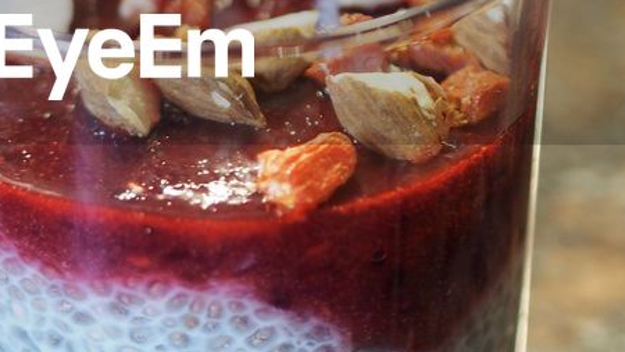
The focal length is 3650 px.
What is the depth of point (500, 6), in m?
0.39
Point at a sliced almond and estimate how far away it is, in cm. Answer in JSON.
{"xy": [392, 113], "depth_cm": 38.4}
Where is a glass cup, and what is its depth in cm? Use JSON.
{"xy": [217, 210], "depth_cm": 38.1}
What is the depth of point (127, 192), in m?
0.38
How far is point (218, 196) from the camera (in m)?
0.38
